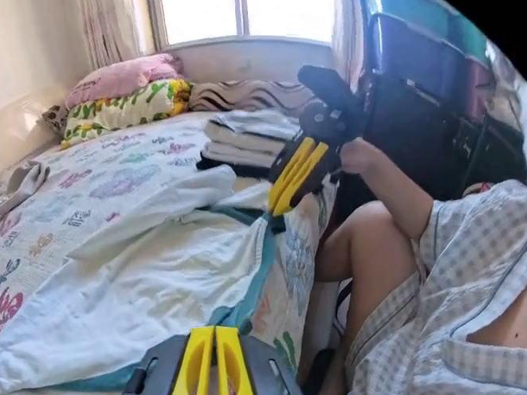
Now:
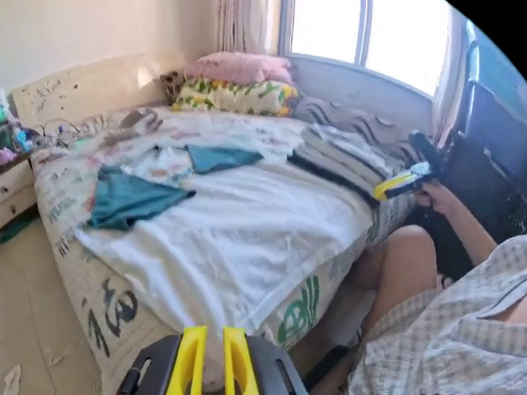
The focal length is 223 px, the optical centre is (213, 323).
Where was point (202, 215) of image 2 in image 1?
[112, 307]
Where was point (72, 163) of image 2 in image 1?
out of view
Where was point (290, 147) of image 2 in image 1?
[196, 150]
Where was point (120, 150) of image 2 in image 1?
[12, 222]
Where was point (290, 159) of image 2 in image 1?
[200, 166]
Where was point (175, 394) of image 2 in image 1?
moved
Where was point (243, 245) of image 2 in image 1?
hidden
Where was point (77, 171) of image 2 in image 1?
out of view
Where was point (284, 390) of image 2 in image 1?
on the gripper
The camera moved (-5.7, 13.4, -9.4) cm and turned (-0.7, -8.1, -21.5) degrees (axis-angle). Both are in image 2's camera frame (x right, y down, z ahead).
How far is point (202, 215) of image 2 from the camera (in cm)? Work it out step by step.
In image 1: (112, 307)
Lens distortion: too large to triangulate
Depth ≈ 38.2 cm
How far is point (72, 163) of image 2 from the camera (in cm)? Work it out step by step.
In image 1: out of view, so can't triangulate
Depth ≈ 67.4 cm
